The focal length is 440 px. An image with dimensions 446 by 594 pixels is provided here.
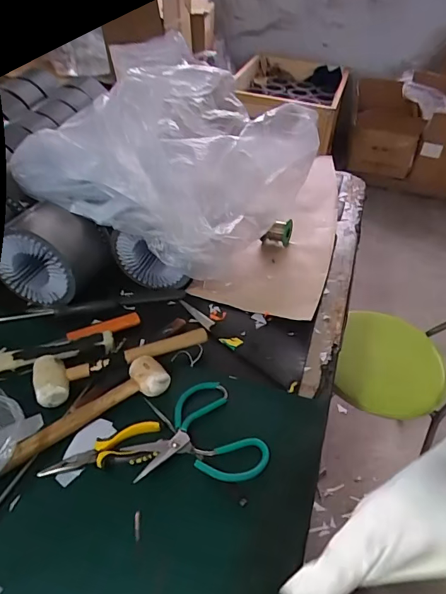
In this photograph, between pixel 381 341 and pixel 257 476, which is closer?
pixel 257 476

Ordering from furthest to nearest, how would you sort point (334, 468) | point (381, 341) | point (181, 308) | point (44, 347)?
1. point (334, 468)
2. point (381, 341)
3. point (181, 308)
4. point (44, 347)

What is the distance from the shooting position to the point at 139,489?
533mm

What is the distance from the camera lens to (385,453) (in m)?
1.436

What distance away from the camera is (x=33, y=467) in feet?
1.839

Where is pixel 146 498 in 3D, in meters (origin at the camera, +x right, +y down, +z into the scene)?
(-0.091, 0.242, 0.527)

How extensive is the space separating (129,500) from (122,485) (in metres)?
0.021

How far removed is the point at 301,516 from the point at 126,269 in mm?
542

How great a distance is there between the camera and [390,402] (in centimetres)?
107.7

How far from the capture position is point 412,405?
108.3 centimetres

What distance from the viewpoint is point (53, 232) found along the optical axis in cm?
77.9

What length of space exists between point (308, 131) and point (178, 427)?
0.648 meters

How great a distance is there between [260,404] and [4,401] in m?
0.340

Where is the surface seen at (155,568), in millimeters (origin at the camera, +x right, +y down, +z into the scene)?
(-74, 298, 480)

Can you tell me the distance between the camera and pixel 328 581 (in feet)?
0.809

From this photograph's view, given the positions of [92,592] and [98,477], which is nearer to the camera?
[92,592]

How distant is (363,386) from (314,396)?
18.98 inches

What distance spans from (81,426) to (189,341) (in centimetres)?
20.4

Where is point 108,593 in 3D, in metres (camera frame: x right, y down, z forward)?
(-0.120, 0.312, 0.462)

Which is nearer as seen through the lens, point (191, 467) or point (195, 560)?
point (195, 560)

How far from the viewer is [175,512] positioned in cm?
51.7

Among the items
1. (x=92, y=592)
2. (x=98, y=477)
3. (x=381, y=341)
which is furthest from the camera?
(x=381, y=341)

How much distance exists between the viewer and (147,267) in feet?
2.720
